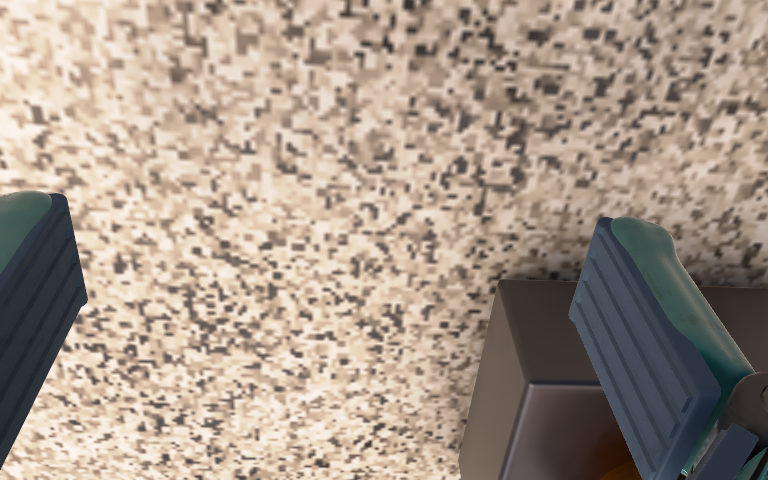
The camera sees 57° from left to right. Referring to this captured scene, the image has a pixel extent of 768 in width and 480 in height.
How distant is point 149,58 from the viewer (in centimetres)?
15.5

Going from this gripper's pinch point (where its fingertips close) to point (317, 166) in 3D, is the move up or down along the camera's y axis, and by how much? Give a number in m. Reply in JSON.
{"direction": "up", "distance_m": 0.021}

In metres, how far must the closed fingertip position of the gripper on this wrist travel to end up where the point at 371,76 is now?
0.05

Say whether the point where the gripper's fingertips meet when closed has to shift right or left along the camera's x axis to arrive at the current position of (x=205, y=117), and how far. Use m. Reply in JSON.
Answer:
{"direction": "left", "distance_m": 0.033}

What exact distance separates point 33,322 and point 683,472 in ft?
0.35

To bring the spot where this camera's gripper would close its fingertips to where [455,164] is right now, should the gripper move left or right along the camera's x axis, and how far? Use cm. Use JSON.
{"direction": "right", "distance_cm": 2.7}

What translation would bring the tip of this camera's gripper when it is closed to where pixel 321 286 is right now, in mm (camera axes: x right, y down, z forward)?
(-8, 10, 58)

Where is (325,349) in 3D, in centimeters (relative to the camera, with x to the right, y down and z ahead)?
(-1.7, 3.2, 20.8)

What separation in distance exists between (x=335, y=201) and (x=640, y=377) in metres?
0.09

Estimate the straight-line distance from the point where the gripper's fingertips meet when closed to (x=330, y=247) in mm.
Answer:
51

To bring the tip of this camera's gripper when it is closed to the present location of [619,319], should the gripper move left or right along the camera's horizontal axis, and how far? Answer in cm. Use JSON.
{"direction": "right", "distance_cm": 4.9}

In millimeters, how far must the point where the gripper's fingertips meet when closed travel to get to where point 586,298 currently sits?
49

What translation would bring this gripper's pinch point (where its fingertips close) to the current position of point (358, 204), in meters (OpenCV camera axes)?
(0.002, -0.012, 0.044)

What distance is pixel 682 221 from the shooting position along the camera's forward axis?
187 millimetres

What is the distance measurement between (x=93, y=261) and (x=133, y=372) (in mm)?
42

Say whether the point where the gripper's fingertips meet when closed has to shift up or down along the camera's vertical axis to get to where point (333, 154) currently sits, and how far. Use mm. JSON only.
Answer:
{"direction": "up", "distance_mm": 24}

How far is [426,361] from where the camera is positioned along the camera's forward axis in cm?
21.3

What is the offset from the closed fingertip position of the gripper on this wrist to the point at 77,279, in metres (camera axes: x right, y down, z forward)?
(-0.048, 0.004, -0.006)

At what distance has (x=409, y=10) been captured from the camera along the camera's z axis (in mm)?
152

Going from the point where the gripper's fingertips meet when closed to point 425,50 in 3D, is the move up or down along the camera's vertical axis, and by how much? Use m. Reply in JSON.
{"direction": "up", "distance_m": 0.045}
